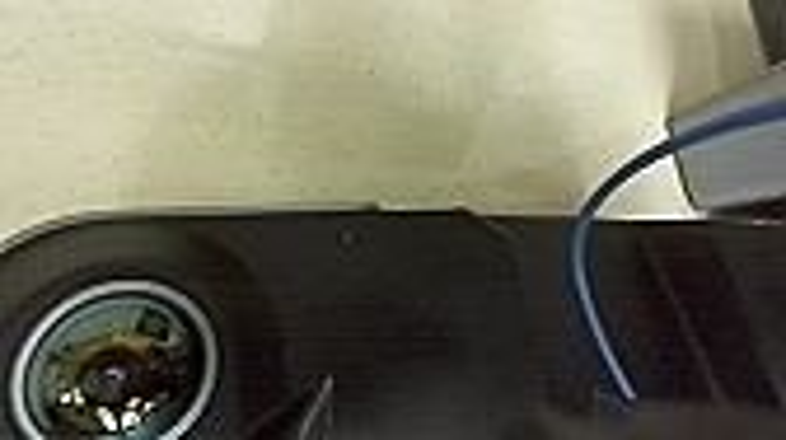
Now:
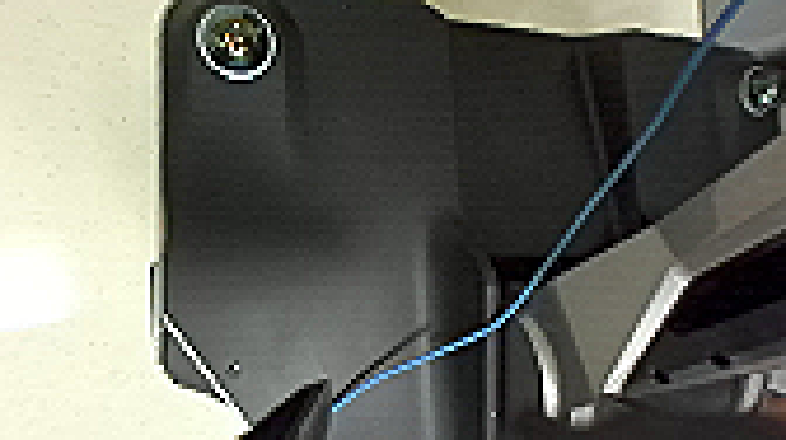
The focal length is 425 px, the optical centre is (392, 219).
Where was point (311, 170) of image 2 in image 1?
out of view
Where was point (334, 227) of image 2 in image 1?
out of view
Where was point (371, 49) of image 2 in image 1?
[396, 308]
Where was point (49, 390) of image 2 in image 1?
out of view
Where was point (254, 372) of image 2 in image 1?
out of view
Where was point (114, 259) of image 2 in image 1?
out of view
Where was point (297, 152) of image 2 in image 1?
out of view
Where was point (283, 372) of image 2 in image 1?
out of view
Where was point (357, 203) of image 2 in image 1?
out of view
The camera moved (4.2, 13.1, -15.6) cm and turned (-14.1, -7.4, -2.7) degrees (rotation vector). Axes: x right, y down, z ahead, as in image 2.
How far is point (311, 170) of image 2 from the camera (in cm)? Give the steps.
Same point in image 1: out of view, so can't triangulate
Depth ≈ 32.4 cm
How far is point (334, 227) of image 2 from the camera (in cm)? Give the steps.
Same point in image 1: out of view, so can't triangulate
Depth ≈ 32.3 cm
